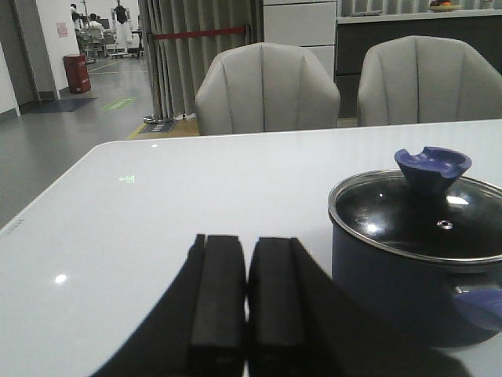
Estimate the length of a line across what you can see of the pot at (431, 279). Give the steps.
Physical size: about 15.0 cm
Edge pixels: (415, 155), (415, 336)
Size in pixels = 336 - 155 = 181 px
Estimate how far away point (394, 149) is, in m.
0.750
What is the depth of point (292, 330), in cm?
7.7
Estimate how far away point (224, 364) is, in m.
0.071
